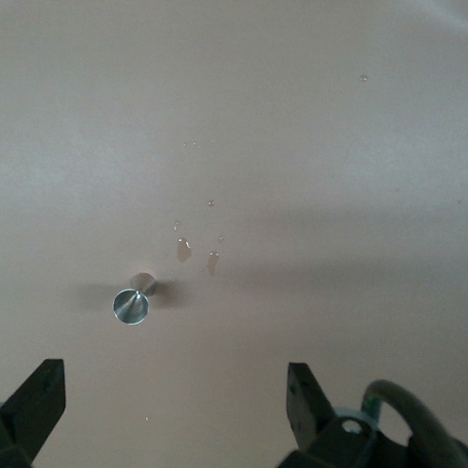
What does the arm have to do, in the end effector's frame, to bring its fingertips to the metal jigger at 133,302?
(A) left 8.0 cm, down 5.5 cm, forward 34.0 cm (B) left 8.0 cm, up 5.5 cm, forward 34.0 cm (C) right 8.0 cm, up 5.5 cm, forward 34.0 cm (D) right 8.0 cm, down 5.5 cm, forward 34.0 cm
(A) left 8.0 cm, down 5.5 cm, forward 34.0 cm
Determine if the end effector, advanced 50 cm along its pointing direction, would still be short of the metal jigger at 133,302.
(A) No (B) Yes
(A) No
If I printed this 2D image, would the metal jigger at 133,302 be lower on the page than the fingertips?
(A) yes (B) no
(B) no
